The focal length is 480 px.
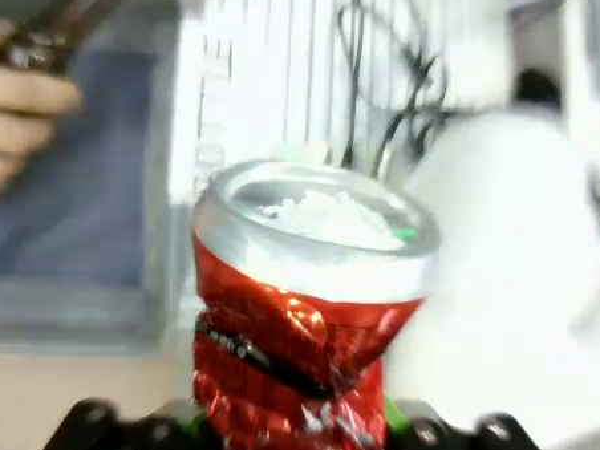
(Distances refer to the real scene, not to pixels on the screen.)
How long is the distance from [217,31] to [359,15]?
0.202 m

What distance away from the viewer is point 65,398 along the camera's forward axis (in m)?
0.411

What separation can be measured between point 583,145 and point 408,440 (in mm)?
708

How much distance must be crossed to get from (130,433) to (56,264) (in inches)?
12.87

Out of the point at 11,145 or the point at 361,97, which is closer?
the point at 11,145

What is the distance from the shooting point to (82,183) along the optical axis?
38.8 centimetres

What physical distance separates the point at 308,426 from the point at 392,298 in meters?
0.037

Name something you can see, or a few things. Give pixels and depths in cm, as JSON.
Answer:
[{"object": "shiny red dented can", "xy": [296, 381], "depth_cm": 10.8}]

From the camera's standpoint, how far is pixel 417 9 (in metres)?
0.657

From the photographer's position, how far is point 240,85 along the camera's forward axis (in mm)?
579

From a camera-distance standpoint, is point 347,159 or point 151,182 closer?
point 151,182

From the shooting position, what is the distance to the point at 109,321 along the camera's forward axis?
15.23 inches

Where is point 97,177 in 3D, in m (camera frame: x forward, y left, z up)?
(0.392, 0.175, 0.043)

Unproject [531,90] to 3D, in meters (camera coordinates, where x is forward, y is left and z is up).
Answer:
(0.702, -0.377, 0.220)

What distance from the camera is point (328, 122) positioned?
622mm

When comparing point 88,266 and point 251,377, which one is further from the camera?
point 88,266

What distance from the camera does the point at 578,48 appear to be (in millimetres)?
637

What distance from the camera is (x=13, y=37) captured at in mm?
223
